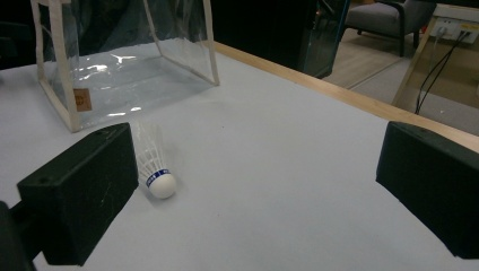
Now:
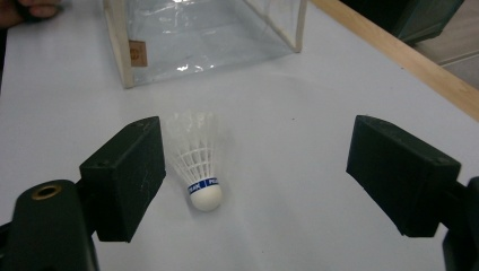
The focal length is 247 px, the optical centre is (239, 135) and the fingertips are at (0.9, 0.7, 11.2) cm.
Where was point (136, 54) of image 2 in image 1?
[80, 100]
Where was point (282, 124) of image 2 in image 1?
[216, 132]
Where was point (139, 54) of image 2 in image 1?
[84, 100]
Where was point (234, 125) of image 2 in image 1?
[176, 139]
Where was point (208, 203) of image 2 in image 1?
[164, 189]
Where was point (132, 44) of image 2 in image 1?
[77, 92]
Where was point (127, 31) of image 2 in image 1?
[71, 82]
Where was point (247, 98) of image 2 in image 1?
[184, 121]
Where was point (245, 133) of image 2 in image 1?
[187, 143]
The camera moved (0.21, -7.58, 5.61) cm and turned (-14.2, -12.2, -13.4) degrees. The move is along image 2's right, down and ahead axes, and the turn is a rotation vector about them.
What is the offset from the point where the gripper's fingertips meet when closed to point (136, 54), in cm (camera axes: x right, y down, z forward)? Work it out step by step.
In image 1: (80, 100)
Lens distortion: small
With the camera's turn undone = (80, 100) rotated by (14.2, 12.2, 13.4) degrees = (155, 11)
Disparity in y = 11 - 54 = -43 px
Pixels from centre = 11 - 135 = -124 px
Depth = (focal length * move down - pixels from centre * move ahead) / disparity = (247 * (-7.58) - (-124) * 5.61) / (-43) = (-1872.26 - (-695.64)) / (-43) = -1176.62 / (-43) = 27.4 cm
Right of the camera = (x - centre x) * depth / focal length = (136 - 239) * 27.4 / 247 = -11.4 cm
Down from the camera = (y - centre y) * depth / focal length = (54 - 135) * 27.4 / 247 = -9.0 cm
From the fingertips = (right, down, depth) - fingertips = (-11.4, -9.0, 27.4) - (0.9, 0.7, 11.2) = (-12.3, -9.7, 16.2) cm
If I closed now, would that point be between the fingertips? no
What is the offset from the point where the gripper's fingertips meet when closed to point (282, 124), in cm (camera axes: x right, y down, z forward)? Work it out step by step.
In image 1: (216, 132)
Lens distortion: small
With the camera's turn undone = (216, 132) rotated by (14.2, 12.2, 13.4) degrees = (278, 70)
Disparity in y = 70 - 124 = -54 px
Pixels from centre = 70 - 135 = -65 px
Depth = (focal length * move down - pixels from centre * move ahead) / disparity = (247 * (-7.58) - (-65) * 5.61) / (-54) = (-1872.26 - (-364.65)) / (-54) = -1507.61 / (-54) = 27.9 cm
Right of the camera ~ 5.0 cm
Down from the camera ~ -1.2 cm
From the fingertips = (right, down, depth) - fingertips = (5.0, -1.2, 27.9) - (0.9, 0.7, 11.2) = (4.1, -1.9, 16.7) cm
If I closed now, would that point be between the fingertips? no
